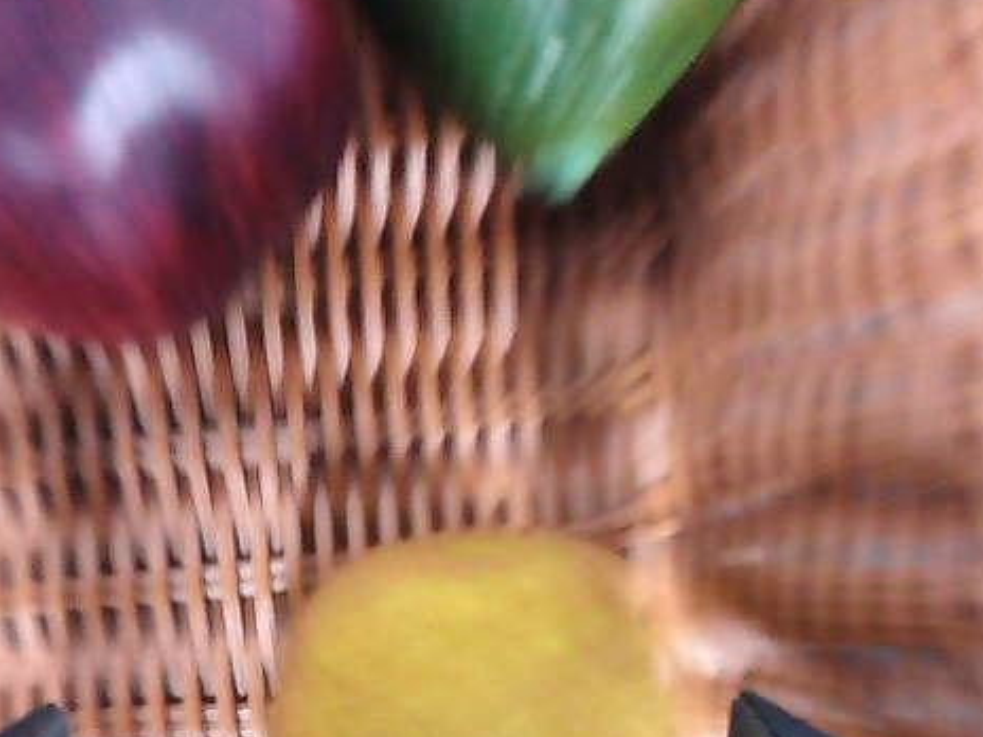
In a right-to-left scan of the image, is the dark red fruit at 73,145 met after or before the midpoint?
=> after
If a visual-servo error is the dark red fruit at 73,145's pixel position minus the green fruit at 558,58's, does the x part of that error point left or right?
=> left
